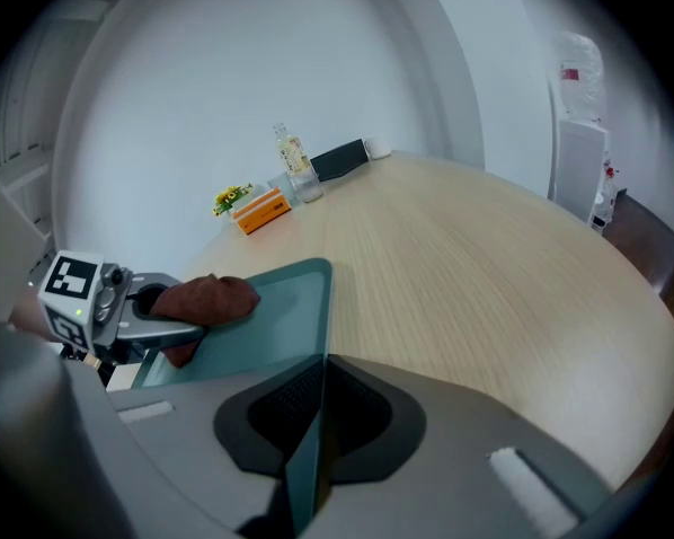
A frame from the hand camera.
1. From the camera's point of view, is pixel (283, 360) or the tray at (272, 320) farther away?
the tray at (272, 320)
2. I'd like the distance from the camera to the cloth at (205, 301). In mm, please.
about 133mm
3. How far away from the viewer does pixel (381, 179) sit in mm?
about 381mm
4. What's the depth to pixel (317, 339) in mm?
about 131mm
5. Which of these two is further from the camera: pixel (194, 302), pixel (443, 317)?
pixel (194, 302)
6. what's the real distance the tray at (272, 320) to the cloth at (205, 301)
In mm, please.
about 67mm
